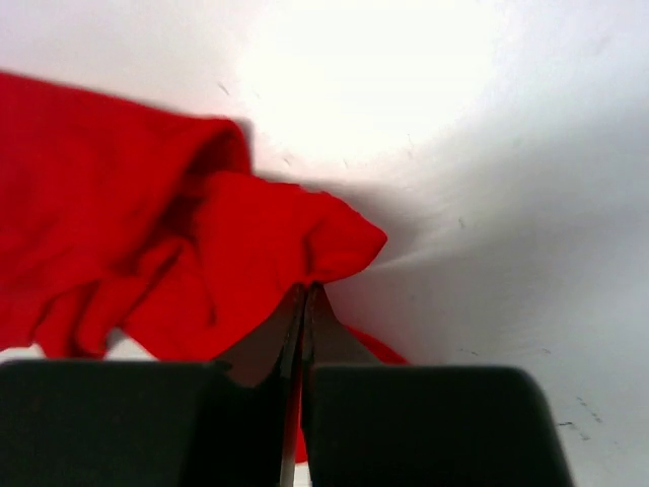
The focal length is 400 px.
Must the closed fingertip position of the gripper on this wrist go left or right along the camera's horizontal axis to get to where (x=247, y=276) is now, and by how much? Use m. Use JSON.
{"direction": "left", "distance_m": 0.030}

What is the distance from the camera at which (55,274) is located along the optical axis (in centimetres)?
21.3

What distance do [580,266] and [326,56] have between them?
0.134 m

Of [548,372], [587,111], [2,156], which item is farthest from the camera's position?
[2,156]

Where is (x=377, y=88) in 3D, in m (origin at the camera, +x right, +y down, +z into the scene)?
(0.022, -0.066, 0.161)

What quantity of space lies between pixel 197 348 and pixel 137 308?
0.130ft

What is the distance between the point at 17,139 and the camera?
7.94 inches

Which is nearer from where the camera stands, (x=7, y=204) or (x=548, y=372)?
(x=548, y=372)

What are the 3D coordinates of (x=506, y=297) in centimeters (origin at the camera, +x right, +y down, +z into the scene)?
(7.8, 2.1, 17.0)

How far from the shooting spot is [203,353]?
0.209 m

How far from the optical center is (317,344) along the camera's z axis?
0.289ft

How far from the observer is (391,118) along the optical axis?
0.535 feet

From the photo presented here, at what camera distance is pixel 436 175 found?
0.538ft

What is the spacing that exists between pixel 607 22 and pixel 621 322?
112 millimetres

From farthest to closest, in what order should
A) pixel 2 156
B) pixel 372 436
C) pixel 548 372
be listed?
pixel 2 156 → pixel 548 372 → pixel 372 436

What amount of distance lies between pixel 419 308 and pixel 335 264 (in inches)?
1.93

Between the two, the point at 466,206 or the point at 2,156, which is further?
the point at 2,156

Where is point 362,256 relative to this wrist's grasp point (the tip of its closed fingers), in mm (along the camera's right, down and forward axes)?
(21, -14, 8)

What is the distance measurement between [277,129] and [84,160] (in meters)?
0.099

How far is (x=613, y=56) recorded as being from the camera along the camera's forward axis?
137 millimetres

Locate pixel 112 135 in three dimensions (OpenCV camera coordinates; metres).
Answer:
(-0.103, -0.055, 0.190)

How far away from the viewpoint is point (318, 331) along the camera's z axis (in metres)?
0.096

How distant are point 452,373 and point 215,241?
0.557 feet

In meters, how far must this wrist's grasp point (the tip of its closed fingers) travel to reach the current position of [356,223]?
0.033

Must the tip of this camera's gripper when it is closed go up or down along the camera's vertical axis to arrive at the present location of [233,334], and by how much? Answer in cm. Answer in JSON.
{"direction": "down", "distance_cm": 2.6}

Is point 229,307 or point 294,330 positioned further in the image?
point 229,307

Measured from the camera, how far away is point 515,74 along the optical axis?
146 mm
